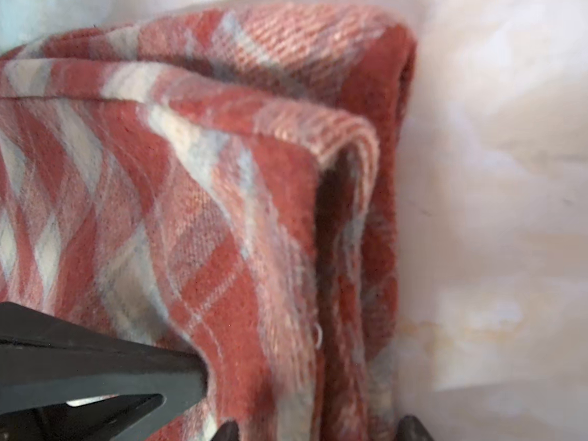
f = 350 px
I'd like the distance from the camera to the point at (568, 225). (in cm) Roughly 6.8 cm.
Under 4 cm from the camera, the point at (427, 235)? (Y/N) N.
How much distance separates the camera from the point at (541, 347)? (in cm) Roughly 7.2 cm.
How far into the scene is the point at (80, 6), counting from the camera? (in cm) Roughly 22.0 cm.
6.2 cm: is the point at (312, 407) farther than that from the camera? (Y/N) Y.
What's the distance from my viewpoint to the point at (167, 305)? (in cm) Roughly 14.8 cm.
